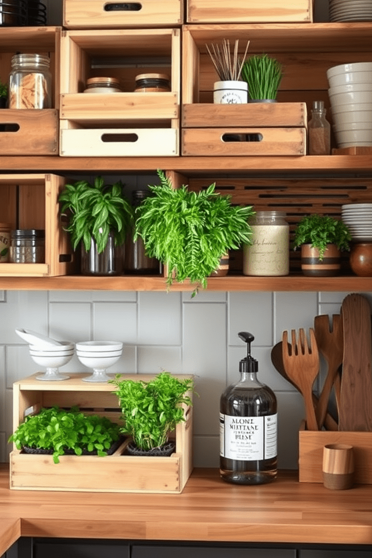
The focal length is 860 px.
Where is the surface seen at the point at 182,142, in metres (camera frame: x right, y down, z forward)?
(-0.01, -0.37, 2.35)

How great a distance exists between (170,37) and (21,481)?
1289 millimetres

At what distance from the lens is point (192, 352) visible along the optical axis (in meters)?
2.69

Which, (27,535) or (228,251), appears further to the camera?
(228,251)

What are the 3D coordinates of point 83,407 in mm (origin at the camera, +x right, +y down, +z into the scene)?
(-316, 395, 2681)

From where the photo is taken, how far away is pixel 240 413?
2.42 m

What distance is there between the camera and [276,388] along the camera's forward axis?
8.76ft

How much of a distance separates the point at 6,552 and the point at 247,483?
702 millimetres

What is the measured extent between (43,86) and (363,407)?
4.27 ft

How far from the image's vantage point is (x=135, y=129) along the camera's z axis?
2.37 metres

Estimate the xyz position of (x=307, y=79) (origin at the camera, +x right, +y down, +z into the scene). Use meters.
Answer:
(0.37, -0.61, 2.59)

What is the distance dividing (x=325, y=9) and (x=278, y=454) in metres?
1.37

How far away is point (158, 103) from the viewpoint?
234cm

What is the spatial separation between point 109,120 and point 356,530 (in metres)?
1.24

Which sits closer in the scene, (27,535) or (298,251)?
(27,535)

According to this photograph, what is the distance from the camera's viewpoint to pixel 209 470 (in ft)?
8.59

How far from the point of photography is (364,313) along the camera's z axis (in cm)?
254

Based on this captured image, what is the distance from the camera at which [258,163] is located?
2324 millimetres

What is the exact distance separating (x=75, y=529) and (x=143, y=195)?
3.09 ft

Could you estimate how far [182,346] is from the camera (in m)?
2.70
